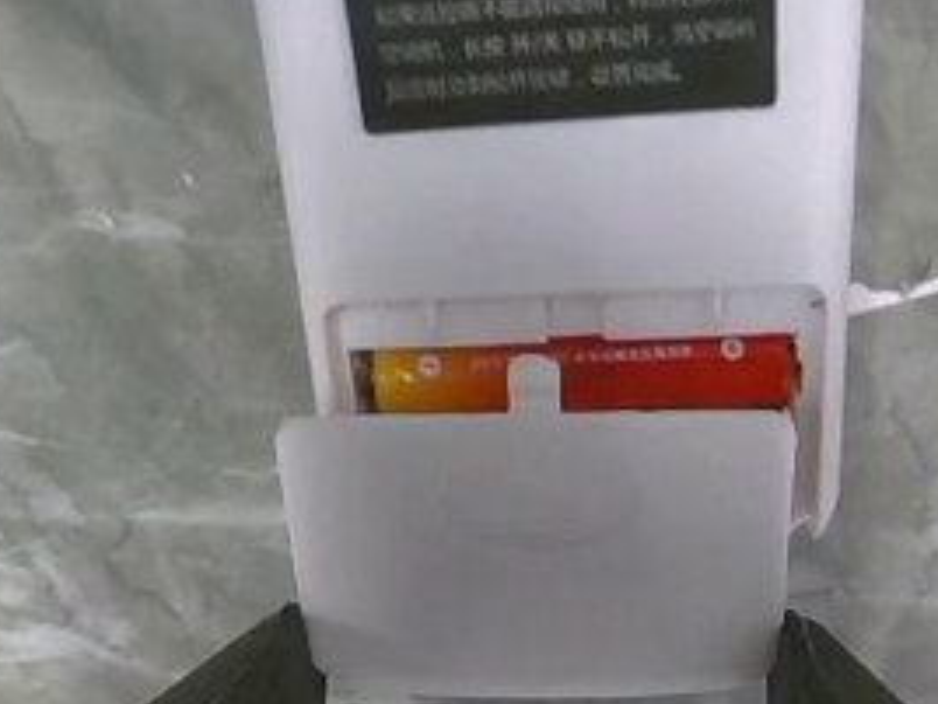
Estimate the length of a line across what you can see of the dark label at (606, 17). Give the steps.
Real span ≈ 3.7 cm
Opposite edges: (352, 36), (775, 6)
Apparent span = √((775 - 352)² + (36 - 6)²) = 424 px
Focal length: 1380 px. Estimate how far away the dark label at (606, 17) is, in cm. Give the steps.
Distance = focal length · real span / apparent span = 1380 · 3.7 / 424 = 12.0 cm
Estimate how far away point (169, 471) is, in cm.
16.2
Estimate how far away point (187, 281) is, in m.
0.150
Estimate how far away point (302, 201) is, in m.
0.128
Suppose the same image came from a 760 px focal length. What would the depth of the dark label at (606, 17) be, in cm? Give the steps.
Distance = focal length · real span / apparent span = 760 · 3.7 / 424 = 6.6 cm
